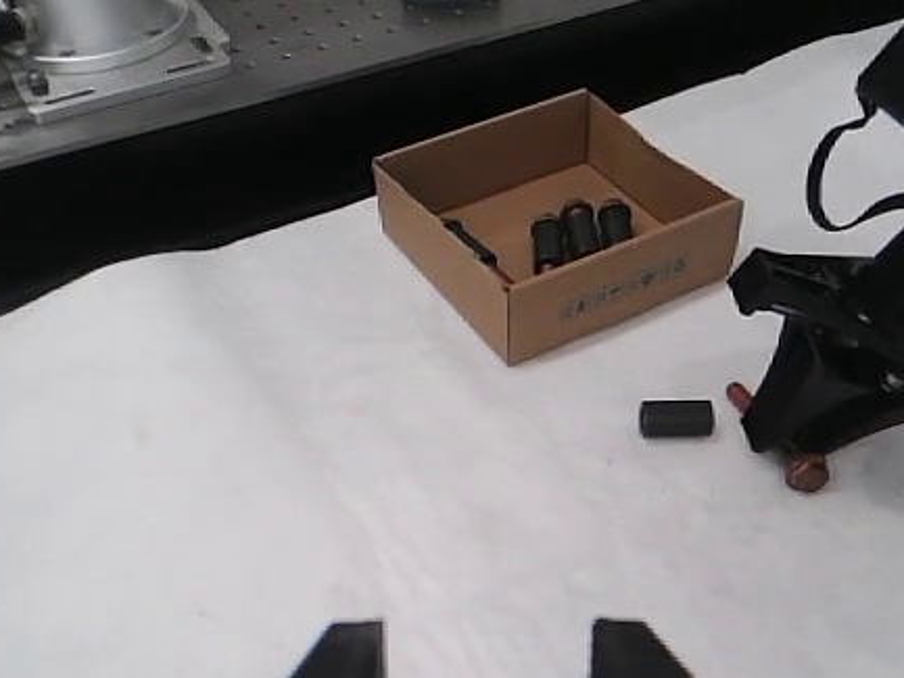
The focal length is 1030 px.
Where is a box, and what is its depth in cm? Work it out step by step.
Position in the image: (508, 170)
Opposite edges: (422, 270), (684, 167)
Size in the image = √((684 - 422)² + (270 - 167)²) = 282 px
True size ≈ 15.6 cm
Distance from the camera = focal length · true size / size in the image = 1030 · 15.6 / 282 = 57.0 cm
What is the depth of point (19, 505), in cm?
46.5
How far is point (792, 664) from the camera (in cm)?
40.3
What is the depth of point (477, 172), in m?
0.613
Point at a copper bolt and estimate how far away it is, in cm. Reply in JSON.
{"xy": [804, 468], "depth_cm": 45.6}
